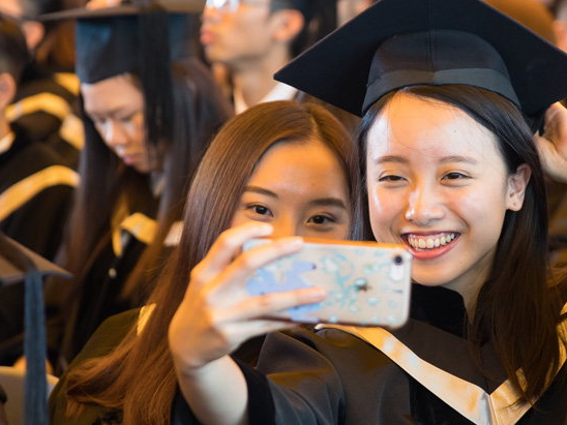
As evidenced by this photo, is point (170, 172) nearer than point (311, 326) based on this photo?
No

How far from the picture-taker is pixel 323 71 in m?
2.34

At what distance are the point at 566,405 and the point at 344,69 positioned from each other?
694 millimetres

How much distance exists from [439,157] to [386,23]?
286 mm

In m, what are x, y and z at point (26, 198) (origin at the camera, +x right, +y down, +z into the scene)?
(-0.81, -0.05, 4.36)

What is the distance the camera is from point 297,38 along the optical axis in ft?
15.6

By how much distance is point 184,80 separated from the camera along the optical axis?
12.8 ft

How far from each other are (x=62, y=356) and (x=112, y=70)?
80cm

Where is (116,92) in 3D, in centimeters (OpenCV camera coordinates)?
(-46, -33, 378)

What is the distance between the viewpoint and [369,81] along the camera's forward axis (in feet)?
7.44

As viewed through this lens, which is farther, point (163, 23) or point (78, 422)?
point (163, 23)

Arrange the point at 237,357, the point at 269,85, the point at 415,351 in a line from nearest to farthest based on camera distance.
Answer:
the point at 415,351 < the point at 237,357 < the point at 269,85

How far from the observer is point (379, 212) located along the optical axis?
83.5 inches

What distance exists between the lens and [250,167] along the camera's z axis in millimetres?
2467

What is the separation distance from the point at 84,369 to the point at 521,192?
3.08 feet

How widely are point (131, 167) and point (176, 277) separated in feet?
4.86

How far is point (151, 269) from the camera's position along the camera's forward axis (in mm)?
3128

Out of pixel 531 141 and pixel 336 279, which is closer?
pixel 336 279

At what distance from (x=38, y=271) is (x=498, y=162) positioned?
0.85 m

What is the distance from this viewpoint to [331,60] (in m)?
2.32

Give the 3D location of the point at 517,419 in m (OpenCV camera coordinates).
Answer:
(0.37, 0.33, 2.10)

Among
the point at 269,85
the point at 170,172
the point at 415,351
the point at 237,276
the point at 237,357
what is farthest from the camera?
the point at 269,85

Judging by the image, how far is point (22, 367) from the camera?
377 cm
